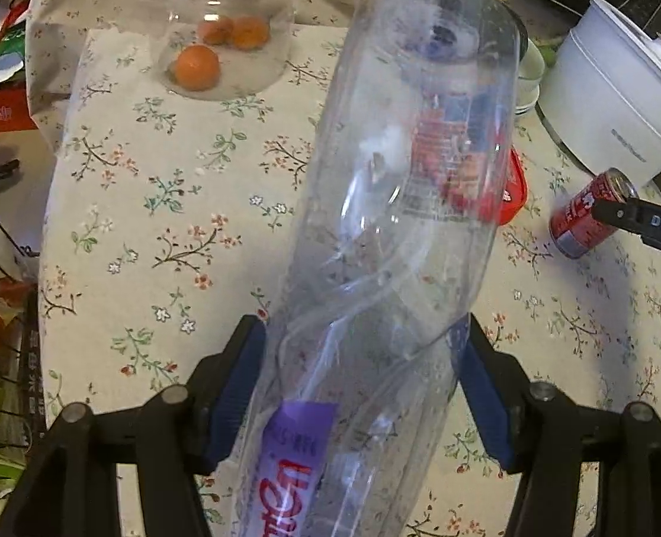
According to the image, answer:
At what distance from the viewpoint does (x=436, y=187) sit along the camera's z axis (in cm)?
9.5

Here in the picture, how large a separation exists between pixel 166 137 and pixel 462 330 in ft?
0.852

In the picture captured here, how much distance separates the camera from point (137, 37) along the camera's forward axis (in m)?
0.292

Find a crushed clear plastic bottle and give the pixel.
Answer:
(390, 236)

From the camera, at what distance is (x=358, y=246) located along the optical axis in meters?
0.097

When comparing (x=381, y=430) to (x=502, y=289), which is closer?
(x=381, y=430)

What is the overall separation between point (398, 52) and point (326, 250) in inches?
2.47

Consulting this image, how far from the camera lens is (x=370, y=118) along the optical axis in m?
0.096

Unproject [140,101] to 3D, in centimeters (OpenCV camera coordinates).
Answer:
(-16.9, -13.9, 26.2)

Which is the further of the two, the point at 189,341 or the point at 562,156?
the point at 562,156

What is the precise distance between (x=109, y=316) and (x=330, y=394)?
0.170 m

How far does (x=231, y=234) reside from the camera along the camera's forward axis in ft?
0.771

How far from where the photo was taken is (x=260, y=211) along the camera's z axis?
0.810 ft

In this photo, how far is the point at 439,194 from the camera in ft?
0.311

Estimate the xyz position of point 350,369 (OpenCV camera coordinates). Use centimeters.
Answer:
(0.5, 2.6, 9.3)

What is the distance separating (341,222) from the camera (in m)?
0.099

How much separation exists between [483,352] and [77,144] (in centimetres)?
31.1

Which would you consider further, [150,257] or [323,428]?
[150,257]

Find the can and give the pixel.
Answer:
(589, 215)
